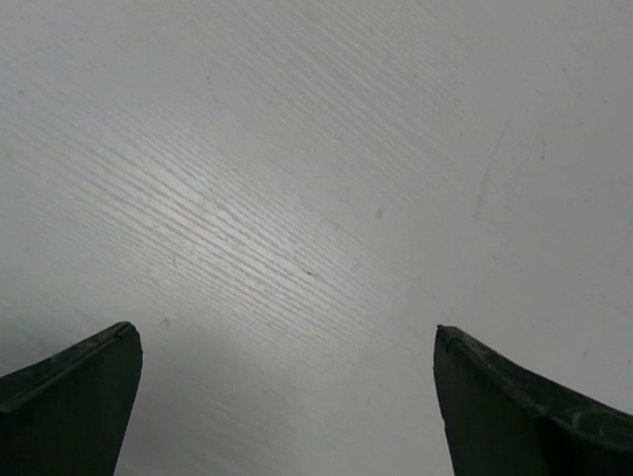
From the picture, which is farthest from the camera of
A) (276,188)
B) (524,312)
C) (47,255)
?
(524,312)

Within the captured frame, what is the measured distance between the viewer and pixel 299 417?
0.259m

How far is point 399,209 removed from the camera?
0.291 m

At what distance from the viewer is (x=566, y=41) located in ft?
1.137

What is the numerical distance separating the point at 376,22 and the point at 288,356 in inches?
7.29

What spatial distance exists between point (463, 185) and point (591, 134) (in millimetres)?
108

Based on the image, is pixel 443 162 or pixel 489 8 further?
pixel 489 8

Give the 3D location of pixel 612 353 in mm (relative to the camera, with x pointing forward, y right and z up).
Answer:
(339, 191, -75)

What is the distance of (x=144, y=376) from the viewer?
0.234 m

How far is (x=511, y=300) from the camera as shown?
0.313 metres

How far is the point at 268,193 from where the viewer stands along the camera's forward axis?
0.867 ft

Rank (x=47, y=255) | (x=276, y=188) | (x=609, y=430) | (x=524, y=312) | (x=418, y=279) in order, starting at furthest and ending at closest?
(x=524, y=312), (x=418, y=279), (x=276, y=188), (x=47, y=255), (x=609, y=430)

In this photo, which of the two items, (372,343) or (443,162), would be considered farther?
(443,162)

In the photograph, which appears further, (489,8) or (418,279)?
(489,8)

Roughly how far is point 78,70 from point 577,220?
295 millimetres

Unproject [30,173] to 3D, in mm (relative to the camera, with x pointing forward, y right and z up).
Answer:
(226, -123, 28)

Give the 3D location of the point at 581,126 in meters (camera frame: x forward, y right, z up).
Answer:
(0.345, 0.169, 0.071)

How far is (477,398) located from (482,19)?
10.85 inches

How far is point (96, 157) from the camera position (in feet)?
0.775

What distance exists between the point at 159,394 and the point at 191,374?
17 millimetres

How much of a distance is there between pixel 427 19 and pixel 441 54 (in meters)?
0.021

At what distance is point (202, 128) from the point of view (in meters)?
0.255

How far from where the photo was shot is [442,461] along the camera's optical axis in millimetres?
286
